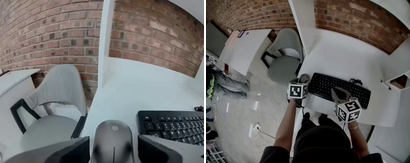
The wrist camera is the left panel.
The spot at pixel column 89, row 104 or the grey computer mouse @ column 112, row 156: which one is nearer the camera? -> The grey computer mouse @ column 112, row 156.
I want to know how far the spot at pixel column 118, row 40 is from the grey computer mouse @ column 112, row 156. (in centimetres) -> Approx. 54.6 cm.
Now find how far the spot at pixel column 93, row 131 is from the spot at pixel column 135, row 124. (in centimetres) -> Approx. 9.0 cm.
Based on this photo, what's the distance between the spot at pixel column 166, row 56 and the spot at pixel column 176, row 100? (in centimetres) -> Approx. 38.9 cm.
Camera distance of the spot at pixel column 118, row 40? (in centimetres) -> Approx. 47.6 cm.
